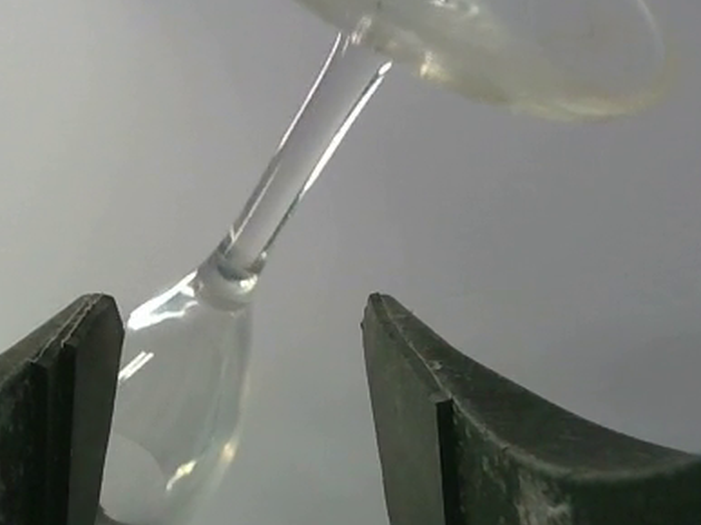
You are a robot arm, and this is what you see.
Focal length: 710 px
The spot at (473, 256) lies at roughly 55.4 centimetres from the camera.
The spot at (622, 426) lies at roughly 54.5 centimetres from the camera.
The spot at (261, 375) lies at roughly 58.1 centimetres from the camera.
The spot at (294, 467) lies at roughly 58.0 centimetres from the camera.
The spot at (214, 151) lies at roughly 57.9 centimetres from the camera.
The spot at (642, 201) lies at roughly 53.7 centimetres from the camera.
